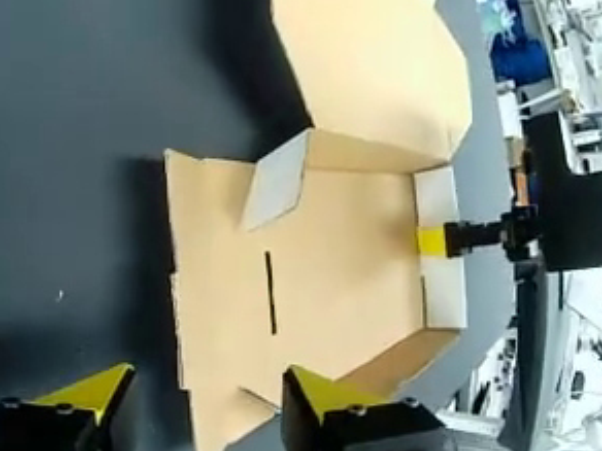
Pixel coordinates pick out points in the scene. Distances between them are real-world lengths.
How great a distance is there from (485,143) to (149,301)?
1.831ft

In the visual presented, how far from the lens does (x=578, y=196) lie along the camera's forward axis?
0.848ft

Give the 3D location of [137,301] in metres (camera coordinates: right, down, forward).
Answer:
(-0.066, 0.032, 0.168)

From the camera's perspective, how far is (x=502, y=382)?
367.5 centimetres

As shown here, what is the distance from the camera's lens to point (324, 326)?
0.858 ft

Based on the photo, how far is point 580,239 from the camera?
0.256 metres

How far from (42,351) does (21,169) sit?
0.068 m

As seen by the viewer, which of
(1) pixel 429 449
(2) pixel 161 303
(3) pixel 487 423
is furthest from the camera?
(3) pixel 487 423

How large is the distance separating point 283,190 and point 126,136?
2.89 inches

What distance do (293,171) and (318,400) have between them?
0.122 metres

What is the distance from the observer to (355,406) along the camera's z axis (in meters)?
0.090

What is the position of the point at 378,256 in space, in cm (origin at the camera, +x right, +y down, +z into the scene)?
(5.7, 2.2, 31.5)

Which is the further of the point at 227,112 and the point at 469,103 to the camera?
the point at 469,103

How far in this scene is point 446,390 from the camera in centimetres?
43.9

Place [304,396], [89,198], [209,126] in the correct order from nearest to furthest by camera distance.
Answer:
1. [304,396]
2. [89,198]
3. [209,126]

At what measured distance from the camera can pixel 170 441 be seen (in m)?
0.175

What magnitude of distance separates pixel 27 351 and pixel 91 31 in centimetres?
13.3

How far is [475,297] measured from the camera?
0.513 m

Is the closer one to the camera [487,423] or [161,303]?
[161,303]

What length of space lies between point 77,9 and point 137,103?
2.00 inches

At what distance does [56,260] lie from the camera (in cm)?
14.2

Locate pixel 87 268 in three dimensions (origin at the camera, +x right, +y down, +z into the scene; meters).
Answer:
(-0.081, 0.017, 0.151)

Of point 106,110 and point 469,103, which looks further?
point 469,103
